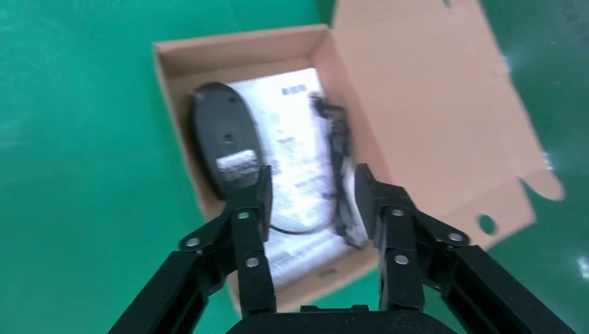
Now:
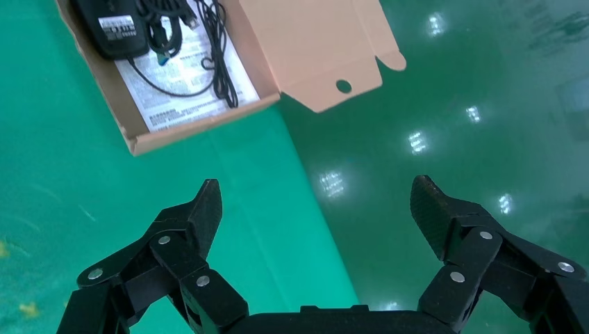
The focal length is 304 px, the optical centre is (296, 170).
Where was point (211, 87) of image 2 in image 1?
[330, 222]
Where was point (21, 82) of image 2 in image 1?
[136, 237]
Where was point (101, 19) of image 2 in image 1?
[219, 160]
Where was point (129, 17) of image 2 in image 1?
[250, 152]
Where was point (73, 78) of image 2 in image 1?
[187, 225]
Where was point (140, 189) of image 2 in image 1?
out of view
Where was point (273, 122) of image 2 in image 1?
hidden
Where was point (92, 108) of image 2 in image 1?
hidden
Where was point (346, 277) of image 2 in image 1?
out of view
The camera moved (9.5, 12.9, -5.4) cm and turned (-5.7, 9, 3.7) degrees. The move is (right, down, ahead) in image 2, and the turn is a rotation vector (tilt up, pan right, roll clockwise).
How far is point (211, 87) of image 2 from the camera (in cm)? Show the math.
Match in image 1: (330, 222)
Lens distortion: small
Without the rotation = (330, 222) rotated by (5.7, -9, -3.7) degrees = (284, 190)
Disparity in y = 190 - 87 = 103 px
Pixels from centre = 190 - 170 = 20 px
Depth = (focal length · move down - pixels from centre · move ahead) / disparity = (304 · 12.9 - 20 · (-5.4)) / 103 = (3921.6 - (-108)) / 103 = 4029.6 / 103 = 39.1 cm
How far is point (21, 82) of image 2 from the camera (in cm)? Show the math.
Match in image 1: (136, 237)
Lens distortion: small
Without the rotation = (136, 237) rotated by (5.7, -9, -3.7) degrees = (77, 224)
Disparity in y = 224 - 82 = 142 px
Pixels from centre = 224 - 170 = 54 px
Depth = (focal length · move down - pixels from centre · move ahead) / disparity = (304 · 12.9 - 54 · (-5.4)) / 142 = (3921.6 - (-291.6)) / 142 = 4213.2 / 142 = 29.7 cm
